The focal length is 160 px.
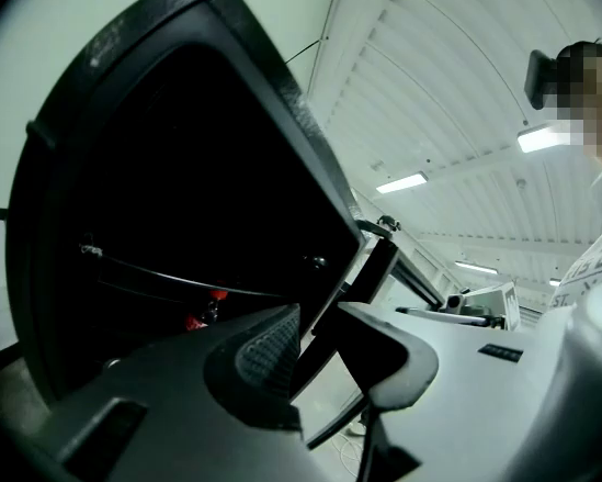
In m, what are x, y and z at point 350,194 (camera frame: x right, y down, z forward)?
(0.057, -0.053, 0.181)

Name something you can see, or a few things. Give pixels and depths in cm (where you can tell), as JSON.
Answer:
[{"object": "thin wire rail", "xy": [184, 280]}, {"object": "shelf", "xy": [371, 277], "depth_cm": 26.3}]

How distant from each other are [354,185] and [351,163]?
0.81 metres

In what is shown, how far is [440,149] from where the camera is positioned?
4.719 ft

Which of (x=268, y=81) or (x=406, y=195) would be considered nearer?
(x=268, y=81)

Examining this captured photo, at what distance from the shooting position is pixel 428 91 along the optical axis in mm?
942

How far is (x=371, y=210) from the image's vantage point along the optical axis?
3.71 m

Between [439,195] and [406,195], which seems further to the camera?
[406,195]

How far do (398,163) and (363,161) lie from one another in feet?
2.36

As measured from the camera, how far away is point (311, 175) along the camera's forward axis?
12.9 cm

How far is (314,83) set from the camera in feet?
4.58

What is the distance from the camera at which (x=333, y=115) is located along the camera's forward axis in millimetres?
2112

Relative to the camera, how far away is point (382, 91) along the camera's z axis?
4.192 ft

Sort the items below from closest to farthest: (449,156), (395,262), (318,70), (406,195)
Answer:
(395,262)
(318,70)
(449,156)
(406,195)

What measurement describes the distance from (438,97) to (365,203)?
9.221ft

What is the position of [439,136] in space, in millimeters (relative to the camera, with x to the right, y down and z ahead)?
(1570, -1169, 1297)

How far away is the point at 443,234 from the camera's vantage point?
3.02 metres

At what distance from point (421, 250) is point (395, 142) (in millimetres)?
3496
